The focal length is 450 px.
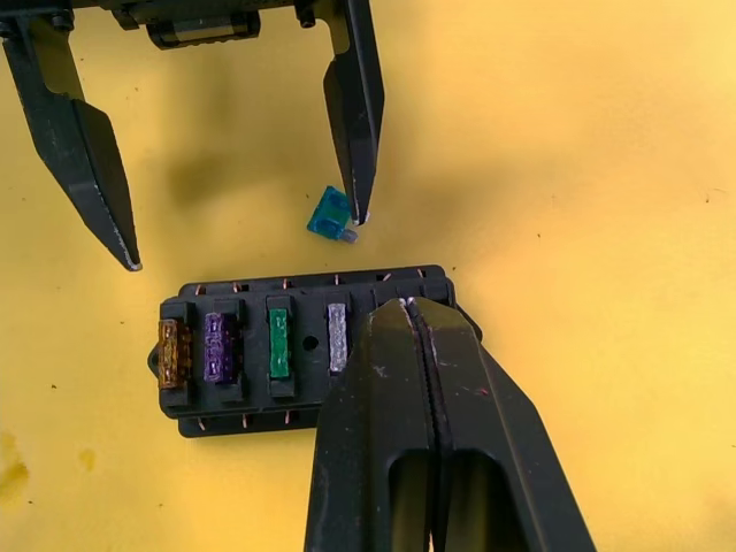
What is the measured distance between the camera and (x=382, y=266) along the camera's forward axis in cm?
17.2

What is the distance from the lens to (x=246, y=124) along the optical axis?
18.1cm

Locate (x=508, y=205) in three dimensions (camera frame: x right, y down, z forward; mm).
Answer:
(55, -27, 182)

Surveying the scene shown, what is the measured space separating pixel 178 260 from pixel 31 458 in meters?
0.080

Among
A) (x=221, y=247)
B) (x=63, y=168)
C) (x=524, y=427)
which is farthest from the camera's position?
(x=221, y=247)

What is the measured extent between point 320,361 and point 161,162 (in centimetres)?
10.1

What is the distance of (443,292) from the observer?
0.150 metres

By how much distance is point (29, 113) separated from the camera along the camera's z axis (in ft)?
0.407

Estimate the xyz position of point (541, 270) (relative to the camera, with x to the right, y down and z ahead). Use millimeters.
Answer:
(66, 0, 176)

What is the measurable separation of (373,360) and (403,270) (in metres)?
0.092

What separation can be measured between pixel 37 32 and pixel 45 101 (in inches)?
0.72

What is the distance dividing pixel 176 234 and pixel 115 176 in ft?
0.119

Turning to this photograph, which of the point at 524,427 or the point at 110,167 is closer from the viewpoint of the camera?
the point at 524,427

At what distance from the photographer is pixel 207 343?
5.40 inches

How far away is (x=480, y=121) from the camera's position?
7.46 inches

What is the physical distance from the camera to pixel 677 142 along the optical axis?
19.6cm

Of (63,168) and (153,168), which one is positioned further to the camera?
(153,168)

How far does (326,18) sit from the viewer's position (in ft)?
0.469

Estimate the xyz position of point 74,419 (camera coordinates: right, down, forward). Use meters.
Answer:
(-0.101, 0.050, 0.153)

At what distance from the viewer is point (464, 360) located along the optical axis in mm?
71

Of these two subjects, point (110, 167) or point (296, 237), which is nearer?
point (110, 167)

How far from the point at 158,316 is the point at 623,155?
0.197m

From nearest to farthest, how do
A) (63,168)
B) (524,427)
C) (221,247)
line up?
1. (524,427)
2. (63,168)
3. (221,247)
